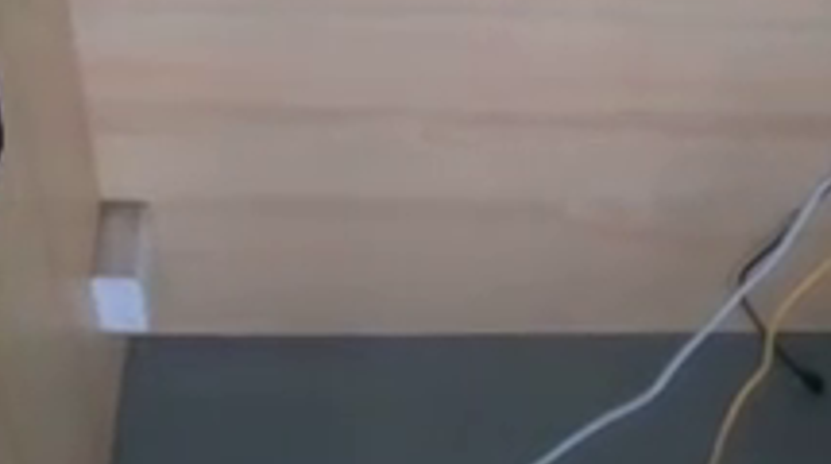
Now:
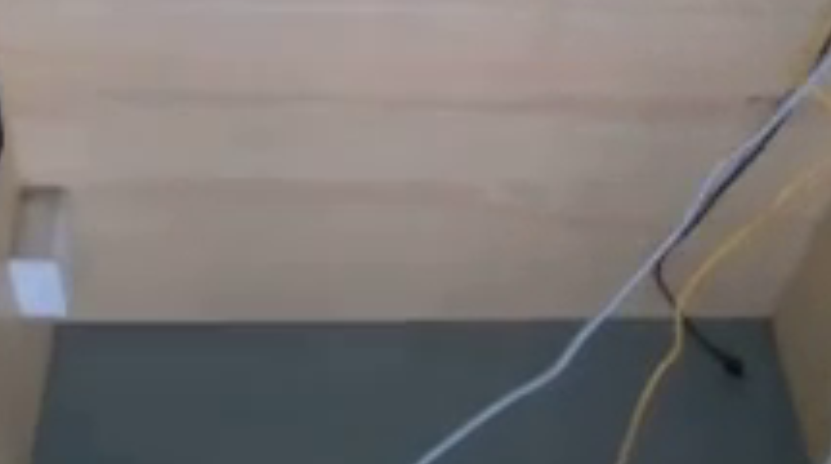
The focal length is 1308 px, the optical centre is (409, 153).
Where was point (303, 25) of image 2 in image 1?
[396, 42]
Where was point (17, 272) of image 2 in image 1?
[99, 287]
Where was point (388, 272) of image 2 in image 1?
[468, 288]
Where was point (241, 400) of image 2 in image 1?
[319, 416]
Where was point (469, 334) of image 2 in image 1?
[548, 350]
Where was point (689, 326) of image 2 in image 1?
[777, 342]
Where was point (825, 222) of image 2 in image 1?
out of view
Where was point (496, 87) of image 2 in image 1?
[588, 103]
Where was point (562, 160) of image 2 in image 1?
[651, 177]
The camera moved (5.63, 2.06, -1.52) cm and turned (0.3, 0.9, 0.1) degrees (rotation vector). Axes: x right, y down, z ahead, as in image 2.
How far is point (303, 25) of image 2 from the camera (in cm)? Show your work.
Match in image 1: (396, 42)
Lens distortion: small
Without the rotation = (396, 42) rotated by (-0.3, -0.9, -0.1) degrees = (375, 49)
Parallax in x = 375 − 303 = 72 px
Pixels from centre = 375 − 409 = -34 px
Depth = (focal length × move right − pixels from centre × move ahead) ÷ parallax = (1308 × 5.63 − (-34) × (-1.52)) ÷ 72 = (7364.04 − 51.68) ÷ 72 = 7312.36 ÷ 72 = 101.6 cm
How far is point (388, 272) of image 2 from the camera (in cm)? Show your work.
Match in image 1: (468, 288)
Lens distortion: small
Without the rotation = (468, 288) rotated by (-0.3, -0.9, -0.1) degrees = (448, 295)
Parallax in x = 448 − 388 = 60 px
Pixels from centre = 448 − 409 = 39 px
Depth = (focal length × move right − pixels from centre × move ahead) ÷ parallax = (1308 × 5.63 − 39 × (-1.52)) ÷ 60 = (7364.04 − (-59.28)) ÷ 60 = 7423.32 ÷ 60 = 123.7 cm
